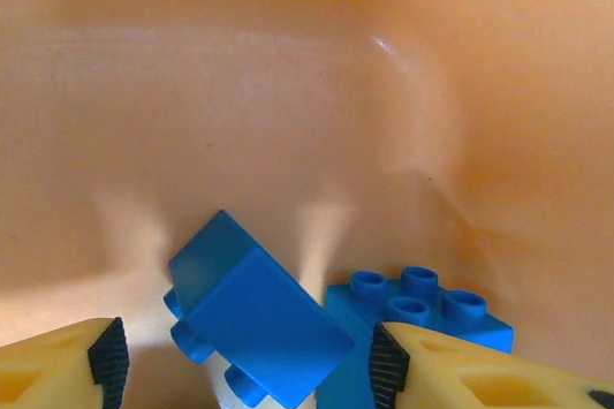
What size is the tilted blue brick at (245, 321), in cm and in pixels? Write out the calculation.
True size ≈ 4.2 cm
Edges: (177, 255), (315, 389)
Size in the image = √((315 − 177)² + (389 − 255)²) = 192 px
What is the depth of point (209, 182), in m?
0.110
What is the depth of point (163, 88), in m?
0.103
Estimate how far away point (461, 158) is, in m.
0.117
